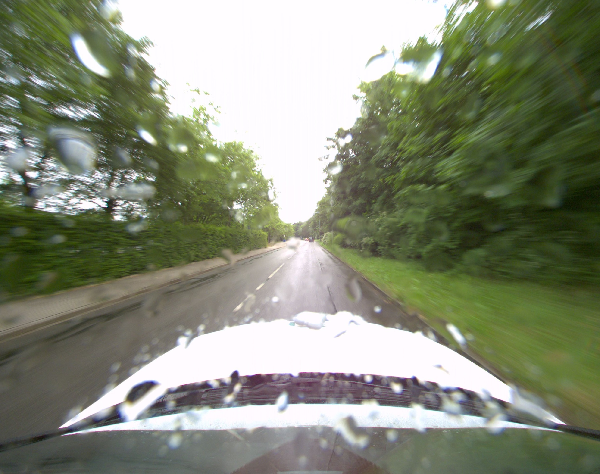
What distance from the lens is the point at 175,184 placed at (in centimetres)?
1036

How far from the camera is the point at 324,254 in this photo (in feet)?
66.5

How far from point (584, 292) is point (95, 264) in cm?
1241

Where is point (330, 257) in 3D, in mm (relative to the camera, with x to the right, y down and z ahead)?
(2016, 1625, 17334)

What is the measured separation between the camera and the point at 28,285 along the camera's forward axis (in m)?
5.84

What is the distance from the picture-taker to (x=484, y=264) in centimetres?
583

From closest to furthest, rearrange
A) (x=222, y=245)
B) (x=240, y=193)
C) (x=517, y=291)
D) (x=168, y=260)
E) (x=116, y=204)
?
1. (x=517, y=291)
2. (x=168, y=260)
3. (x=116, y=204)
4. (x=222, y=245)
5. (x=240, y=193)

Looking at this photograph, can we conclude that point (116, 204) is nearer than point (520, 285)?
No

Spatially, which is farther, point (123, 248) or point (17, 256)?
point (123, 248)

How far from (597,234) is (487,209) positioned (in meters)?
1.99

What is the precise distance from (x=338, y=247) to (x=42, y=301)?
69.5 feet

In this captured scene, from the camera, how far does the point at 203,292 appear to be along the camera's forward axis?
6.56 meters

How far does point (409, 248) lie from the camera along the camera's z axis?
7773 millimetres

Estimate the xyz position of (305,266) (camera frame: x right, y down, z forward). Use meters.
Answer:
(0.08, 1.60, 11.70)

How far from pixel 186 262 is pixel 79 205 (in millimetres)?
5644

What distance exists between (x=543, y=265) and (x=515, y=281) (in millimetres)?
678

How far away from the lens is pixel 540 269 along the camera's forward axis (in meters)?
4.56

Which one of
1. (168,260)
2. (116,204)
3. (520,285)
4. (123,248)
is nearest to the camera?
(520,285)

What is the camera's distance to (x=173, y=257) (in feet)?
39.3

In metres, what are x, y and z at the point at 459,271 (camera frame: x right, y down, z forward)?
(4.11, 0.94, 5.92)

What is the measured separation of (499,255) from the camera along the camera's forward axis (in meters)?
5.20

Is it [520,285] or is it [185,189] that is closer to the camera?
[520,285]

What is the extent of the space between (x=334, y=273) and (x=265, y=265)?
495 centimetres
